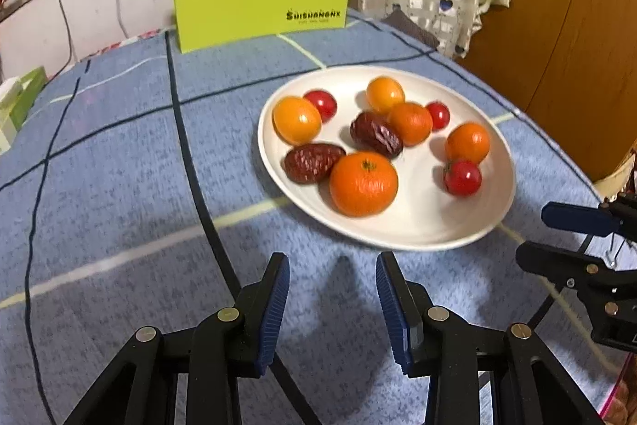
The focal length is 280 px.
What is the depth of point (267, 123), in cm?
19.0
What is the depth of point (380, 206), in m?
0.156
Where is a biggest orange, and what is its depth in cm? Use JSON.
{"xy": [362, 184], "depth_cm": 15.1}
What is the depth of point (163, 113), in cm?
23.2
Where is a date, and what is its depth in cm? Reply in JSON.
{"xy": [313, 163], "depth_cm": 17.3}
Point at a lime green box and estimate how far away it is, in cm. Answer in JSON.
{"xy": [258, 7], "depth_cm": 33.8}
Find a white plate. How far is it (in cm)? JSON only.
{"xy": [423, 236], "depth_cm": 16.2}
